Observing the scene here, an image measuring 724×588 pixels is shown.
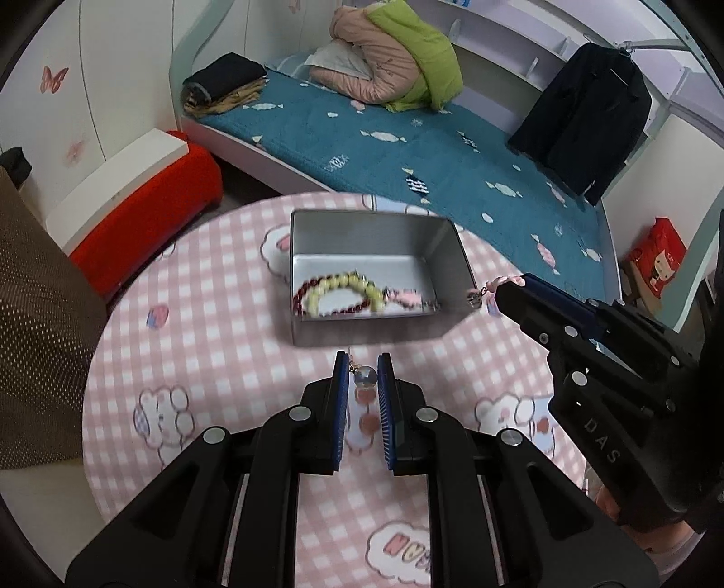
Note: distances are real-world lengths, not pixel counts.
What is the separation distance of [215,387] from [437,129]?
124.7cm

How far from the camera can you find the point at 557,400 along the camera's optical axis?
0.247 ft

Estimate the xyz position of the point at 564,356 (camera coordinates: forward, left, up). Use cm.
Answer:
(8.6, -7.9, -2.6)

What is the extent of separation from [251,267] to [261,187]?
1.134 m

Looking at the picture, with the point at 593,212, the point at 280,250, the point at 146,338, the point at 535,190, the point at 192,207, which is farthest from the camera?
the point at 593,212

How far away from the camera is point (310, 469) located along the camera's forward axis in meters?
0.063

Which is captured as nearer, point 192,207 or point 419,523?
point 419,523

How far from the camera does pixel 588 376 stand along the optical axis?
0.072m

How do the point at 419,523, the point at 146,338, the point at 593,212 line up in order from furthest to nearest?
the point at 593,212 > the point at 146,338 > the point at 419,523

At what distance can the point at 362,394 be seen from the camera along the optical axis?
0.218m

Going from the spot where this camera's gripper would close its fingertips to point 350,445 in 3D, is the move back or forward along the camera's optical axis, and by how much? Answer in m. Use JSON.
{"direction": "forward", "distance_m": 0.065}

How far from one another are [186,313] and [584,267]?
3.901 ft

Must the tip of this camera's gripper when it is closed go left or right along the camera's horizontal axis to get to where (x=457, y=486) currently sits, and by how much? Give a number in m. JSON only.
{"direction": "right", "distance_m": 0.022}

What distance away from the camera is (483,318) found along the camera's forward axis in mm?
278

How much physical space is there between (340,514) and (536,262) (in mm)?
864

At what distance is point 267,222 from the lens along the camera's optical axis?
276mm

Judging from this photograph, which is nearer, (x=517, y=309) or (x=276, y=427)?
(x=276, y=427)

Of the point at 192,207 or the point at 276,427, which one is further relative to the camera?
the point at 192,207

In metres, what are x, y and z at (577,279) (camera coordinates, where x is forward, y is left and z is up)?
(0.771, -0.766, 0.041)

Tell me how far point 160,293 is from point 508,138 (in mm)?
1667

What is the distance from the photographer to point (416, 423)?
0.075 meters

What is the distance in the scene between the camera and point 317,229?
0.232 metres

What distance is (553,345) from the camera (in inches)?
3.83

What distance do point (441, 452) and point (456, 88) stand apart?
1.448 m

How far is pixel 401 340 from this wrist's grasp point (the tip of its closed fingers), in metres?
0.117

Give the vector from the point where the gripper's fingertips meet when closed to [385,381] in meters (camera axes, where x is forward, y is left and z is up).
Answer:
(-0.031, -0.009, 0.001)

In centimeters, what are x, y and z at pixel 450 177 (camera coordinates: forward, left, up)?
(86.5, -30.3, 38.9)
